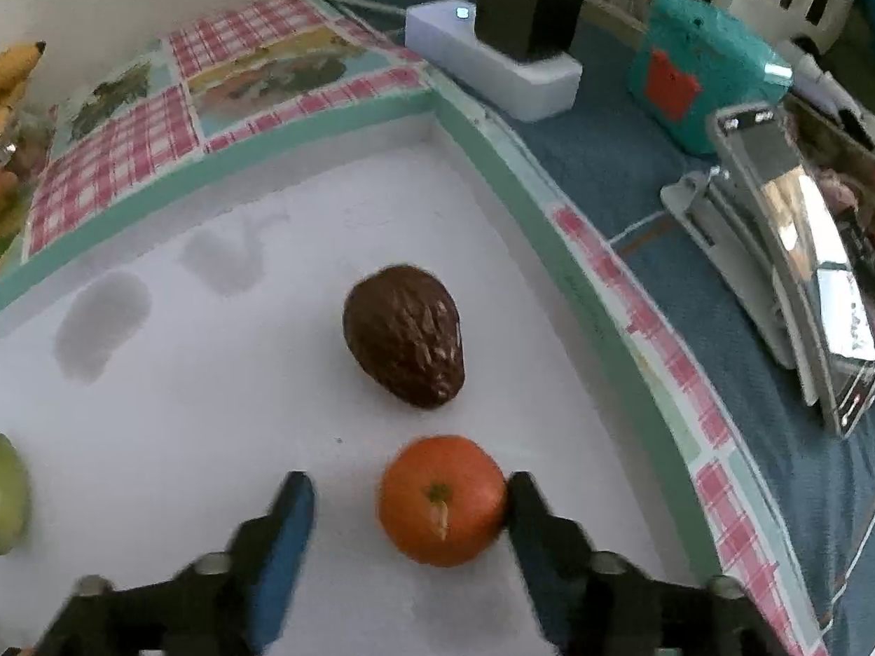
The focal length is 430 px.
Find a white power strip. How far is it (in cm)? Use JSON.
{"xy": [534, 90], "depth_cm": 18.5}
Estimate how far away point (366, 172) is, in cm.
17.9
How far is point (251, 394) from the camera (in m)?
0.147
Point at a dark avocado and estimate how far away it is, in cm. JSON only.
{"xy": [401, 331], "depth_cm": 12.3}
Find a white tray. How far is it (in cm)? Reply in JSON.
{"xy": [234, 381], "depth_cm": 14.9}
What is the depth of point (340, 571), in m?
0.127
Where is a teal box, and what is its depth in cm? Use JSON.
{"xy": [697, 62], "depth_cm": 14.8}
